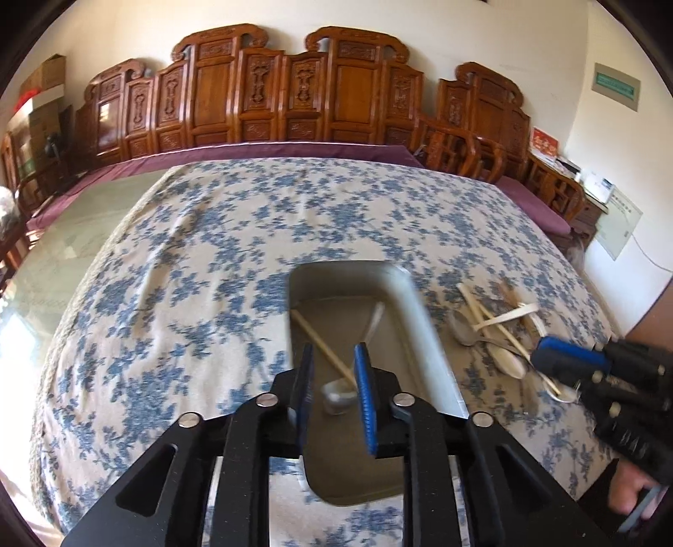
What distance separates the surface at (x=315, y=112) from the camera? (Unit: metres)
1.039 meters.
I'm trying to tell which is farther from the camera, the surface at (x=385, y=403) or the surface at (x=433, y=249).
The surface at (x=433, y=249).
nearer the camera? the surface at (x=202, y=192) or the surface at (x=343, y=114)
The surface at (x=202, y=192).
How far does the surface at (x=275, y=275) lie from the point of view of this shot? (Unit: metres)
0.308 meters.
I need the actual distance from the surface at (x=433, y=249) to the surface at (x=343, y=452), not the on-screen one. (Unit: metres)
0.316 meters.
